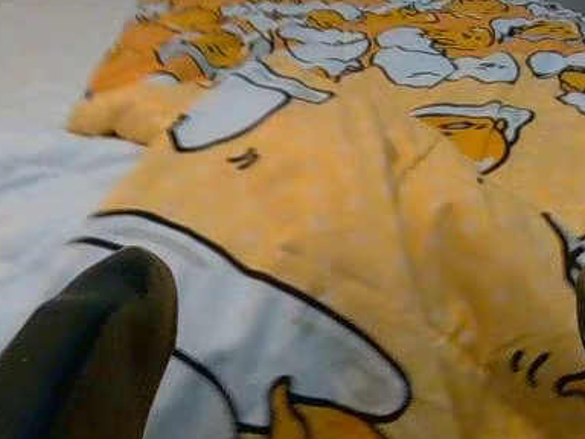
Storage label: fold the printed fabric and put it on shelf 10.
Judging from the image, how far is the point at (22, 343) from the point @ (422, 198)?
14.6 inches
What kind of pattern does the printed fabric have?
It has cartoon shapes in white and orange with thick dark outlines.
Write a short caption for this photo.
Cartoon-print fabric seen from a gripper
distance from camera to the point @ (422, 198)?
16.6 inches
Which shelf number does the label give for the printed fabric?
Shelf 10
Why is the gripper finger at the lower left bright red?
It isn't red; it's dark, nearly black.
how far away is the point at (474, 330) from the camera in this shot
16.0 inches
What's the distance from my viewpoint to the point at (320, 424)?
15.4 inches
